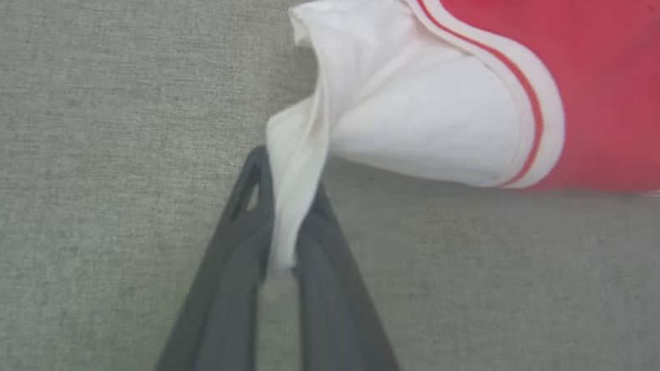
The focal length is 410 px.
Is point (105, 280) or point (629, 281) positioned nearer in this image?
point (105, 280)

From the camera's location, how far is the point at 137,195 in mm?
154

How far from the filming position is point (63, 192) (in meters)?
0.15

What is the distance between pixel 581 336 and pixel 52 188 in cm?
22.8

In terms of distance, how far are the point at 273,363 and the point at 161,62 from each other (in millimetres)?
132

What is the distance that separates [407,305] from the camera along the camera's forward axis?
174 millimetres

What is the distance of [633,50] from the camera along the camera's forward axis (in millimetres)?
171

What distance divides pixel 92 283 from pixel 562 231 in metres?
0.20

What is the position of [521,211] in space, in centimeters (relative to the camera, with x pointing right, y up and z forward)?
(8.6, -1.1, 19.4)

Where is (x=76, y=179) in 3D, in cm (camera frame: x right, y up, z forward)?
(-9.9, 0.2, 15.0)

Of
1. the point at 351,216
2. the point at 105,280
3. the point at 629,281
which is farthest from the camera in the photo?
the point at 629,281

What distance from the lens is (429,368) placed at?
17.3 centimetres

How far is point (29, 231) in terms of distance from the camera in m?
0.14

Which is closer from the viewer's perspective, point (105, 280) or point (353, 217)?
point (105, 280)

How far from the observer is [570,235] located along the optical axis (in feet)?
0.65

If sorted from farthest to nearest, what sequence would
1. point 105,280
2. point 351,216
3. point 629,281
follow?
1. point 629,281
2. point 351,216
3. point 105,280

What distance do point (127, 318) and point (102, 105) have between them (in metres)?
0.09

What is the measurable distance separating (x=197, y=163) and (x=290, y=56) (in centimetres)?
6.6

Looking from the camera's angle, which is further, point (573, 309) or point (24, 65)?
point (573, 309)

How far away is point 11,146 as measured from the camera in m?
0.15

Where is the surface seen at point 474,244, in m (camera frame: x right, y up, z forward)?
(0.062, -0.025, 0.185)

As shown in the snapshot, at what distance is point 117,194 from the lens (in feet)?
0.50

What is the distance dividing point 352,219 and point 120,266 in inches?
3.63
